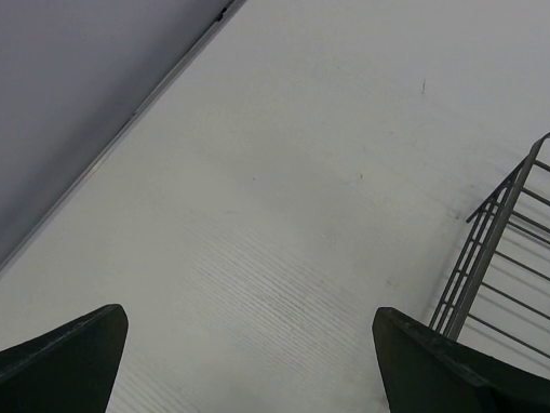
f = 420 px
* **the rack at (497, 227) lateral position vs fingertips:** 0.155 meters to the right
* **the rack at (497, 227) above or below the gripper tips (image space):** above
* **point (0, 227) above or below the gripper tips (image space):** above
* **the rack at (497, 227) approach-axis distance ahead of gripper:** 0.112 meters
